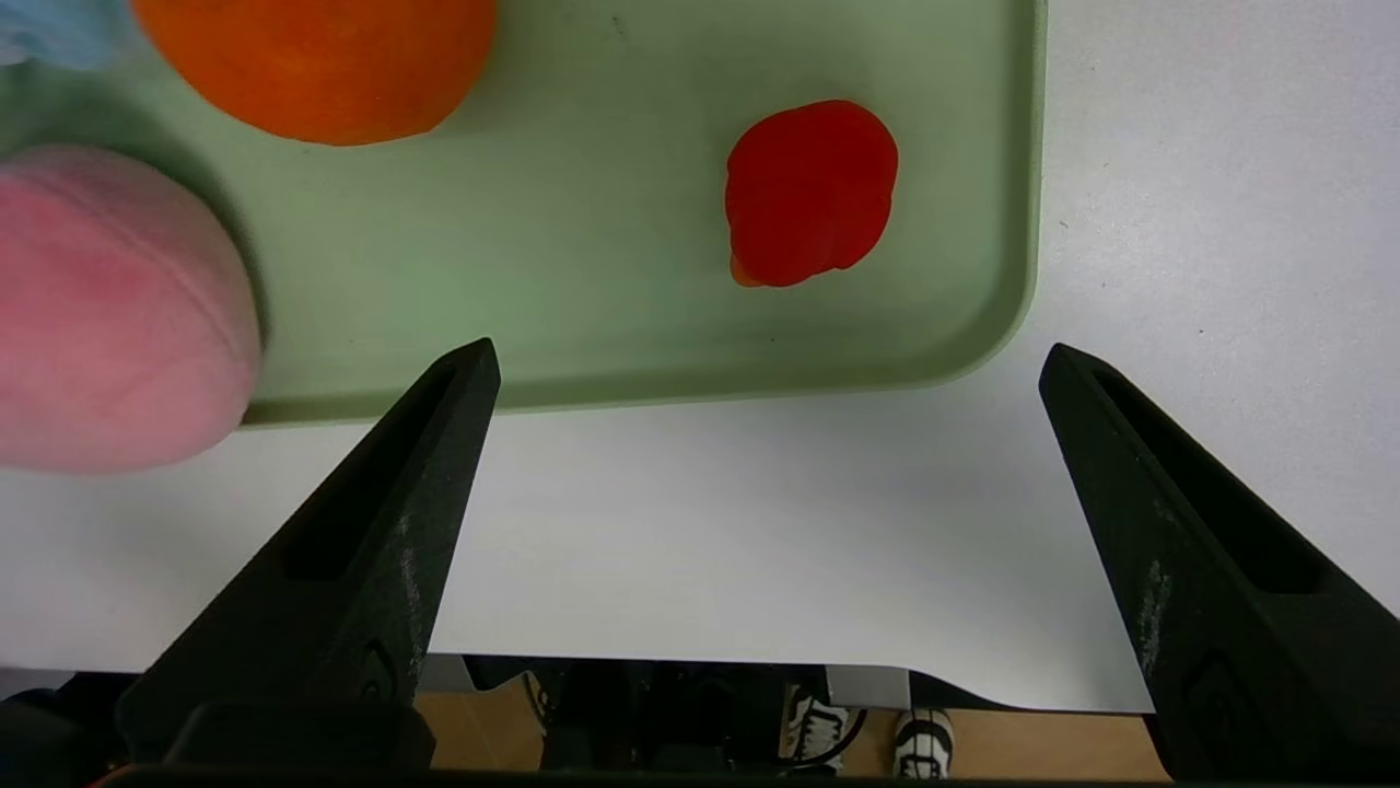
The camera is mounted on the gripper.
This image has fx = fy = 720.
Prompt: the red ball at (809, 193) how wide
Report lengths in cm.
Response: 4.5

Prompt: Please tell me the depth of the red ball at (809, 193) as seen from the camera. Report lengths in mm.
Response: 182

